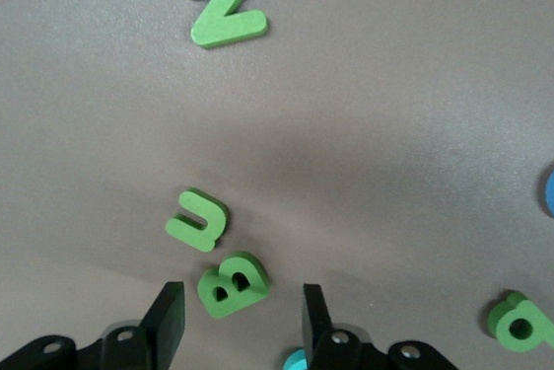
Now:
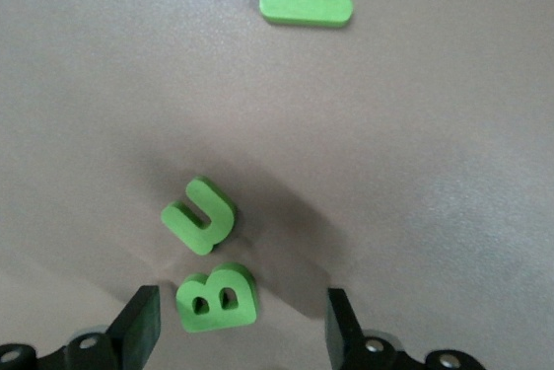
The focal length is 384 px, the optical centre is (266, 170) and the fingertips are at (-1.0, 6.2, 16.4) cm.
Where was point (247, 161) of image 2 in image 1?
[223, 164]
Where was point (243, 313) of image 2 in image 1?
[256, 291]
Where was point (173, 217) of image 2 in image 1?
[175, 227]
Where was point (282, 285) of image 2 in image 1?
[284, 260]
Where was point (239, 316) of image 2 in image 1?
[253, 294]
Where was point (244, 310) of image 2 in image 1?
[257, 288]
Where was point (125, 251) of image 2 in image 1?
[146, 264]
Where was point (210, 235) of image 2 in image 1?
[210, 233]
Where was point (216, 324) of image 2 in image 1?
[237, 305]
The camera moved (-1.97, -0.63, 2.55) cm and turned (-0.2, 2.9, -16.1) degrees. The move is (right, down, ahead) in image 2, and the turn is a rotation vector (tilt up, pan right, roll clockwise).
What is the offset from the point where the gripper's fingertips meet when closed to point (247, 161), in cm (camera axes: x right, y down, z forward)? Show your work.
In image 1: (223, 164)
Lens distortion: small
Corrected for the turn = (223, 164) rotated by (0.2, -2.9, 16.1) degrees = (207, 148)
Shift in x = 207 - 247 = -40 px
Pixels from centre = 207 - 266 = -59 px
Depth = (focal length * move right - pixels from centre * move ahead) / shift = (384 * (-1.97) - (-59) * 2.55) / (-40) = (-756.48 - (-150.45)) / (-40) = -606.03 / (-40) = 15.2 cm
Right of the camera = (x - centre x) * depth / focal length = (247 - 266) * 15.2 / 384 = -0.8 cm
Down from the camera = (y - centre y) * depth / focal length = (161 - 170) * 15.2 / 384 = -0.4 cm
From the fingertips = (right, down, depth) - fingertips = (-0.8, -0.4, 15.2) - (-1.0, 6.2, 16.4) = (0.2, -6.6, -1.2) cm
Between the fingers? no
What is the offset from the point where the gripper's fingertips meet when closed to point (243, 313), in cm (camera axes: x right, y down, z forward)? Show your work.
In image 1: (256, 291)
Lens distortion: small
Corrected for the turn = (256, 291) rotated by (0.2, -2.9, 16.1) degrees = (204, 280)
Shift in x = 204 - 243 = -39 px
Pixels from centre = 204 - 266 = -62 px
Depth = (focal length * move right - pixels from centre * move ahead) / shift = (384 * (-1.97) - (-62) * 2.55) / (-39) = (-756.48 - (-158.1)) / (-39) = -598.38 / (-39) = 15.3 cm
Right of the camera = (x - centre x) * depth / focal length = (243 - 266) * 15.3 / 384 = -0.9 cm
Down from the camera = (y - centre y) * depth / focal length = (313 - 170) * 15.3 / 384 = 5.7 cm
From the fingertips = (right, down, depth) - fingertips = (-0.9, 5.7, 15.3) - (-1.0, 6.2, 16.4) = (0.1, -0.5, -1.1) cm
Between the fingers? yes
